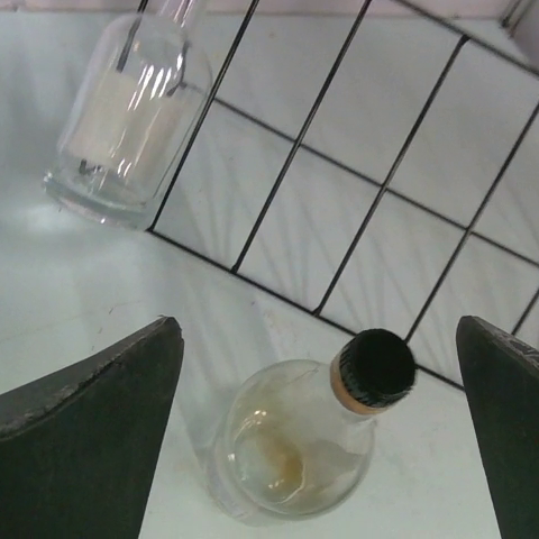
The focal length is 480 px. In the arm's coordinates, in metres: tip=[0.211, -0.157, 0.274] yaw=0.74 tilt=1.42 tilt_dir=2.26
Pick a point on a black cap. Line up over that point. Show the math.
Black cap: pixel (376, 359)
Spot straight below the gripper: (220, 464)
Gap right in the picture ~ 0.029 m
Gap up in the picture ~ 0.001 m
Picture right, in the arm's axes = (cos(yaw), sin(yaw)) = (cos(0.74), sin(0.74)) = (0.738, 0.674)
Picture up, in the arm's axes = (-sin(yaw), cos(yaw)) = (-0.674, 0.738)
Move = gap right * picture right + gap up * picture up = 0.029 * (0.738, 0.674) + 0.001 * (-0.674, 0.738) = (0.021, 0.020) m
Goal = tip + move = (0.211, -0.157) + (0.021, 0.020) = (0.232, -0.137) m
Length of the move = sqrt(0.021**2 + 0.020**2) = 0.029 m
Lined up before moving (within 0.02 m)? 0.029 >= 0.02, so no
